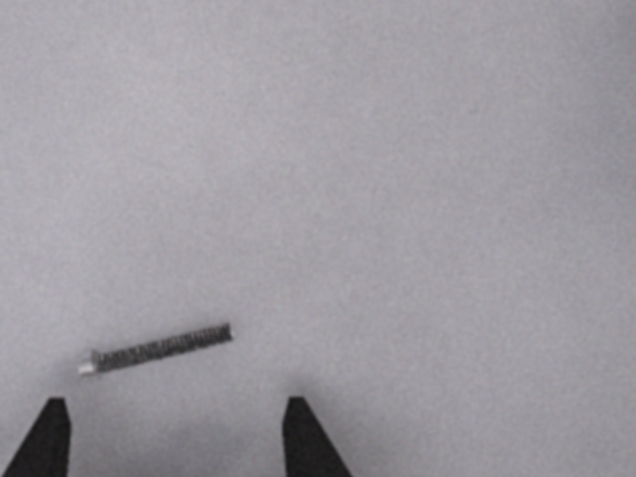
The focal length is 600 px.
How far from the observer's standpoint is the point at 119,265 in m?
0.132

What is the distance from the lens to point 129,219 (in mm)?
130

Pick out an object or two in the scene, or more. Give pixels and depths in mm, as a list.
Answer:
- bolt [150, 352]: 131 mm

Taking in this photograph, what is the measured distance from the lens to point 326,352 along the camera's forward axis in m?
0.143

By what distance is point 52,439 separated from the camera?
0.353 feet

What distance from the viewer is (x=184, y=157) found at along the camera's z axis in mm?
129
